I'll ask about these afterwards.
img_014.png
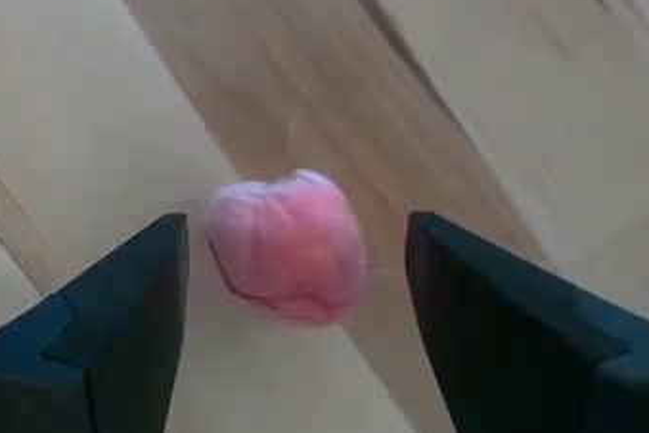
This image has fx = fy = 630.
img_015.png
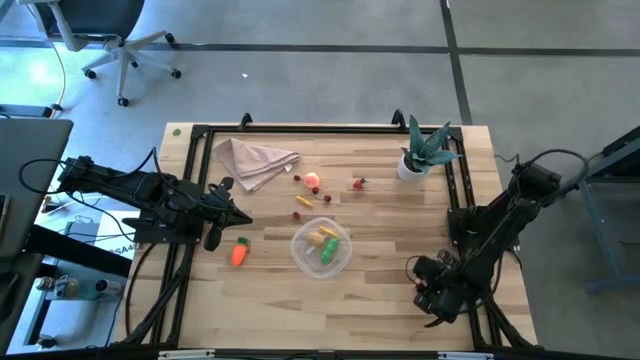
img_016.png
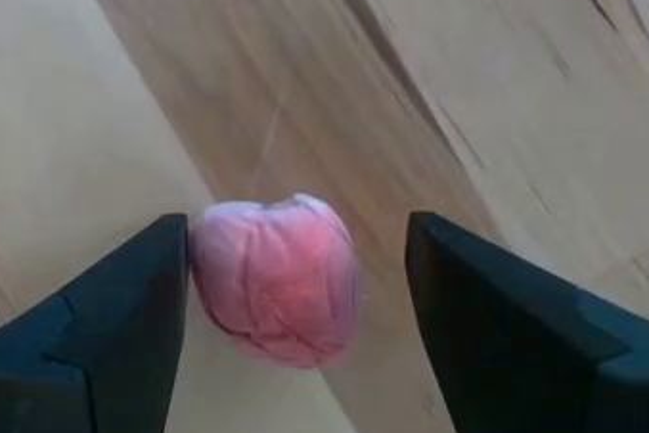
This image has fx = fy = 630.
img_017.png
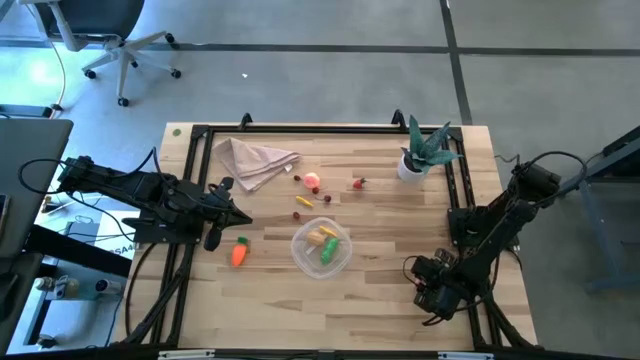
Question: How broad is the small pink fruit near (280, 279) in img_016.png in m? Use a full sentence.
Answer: A grasp on the small pink fruit near (280, 279) in img_016.png requires a jaw opening of about 0.029 metres.

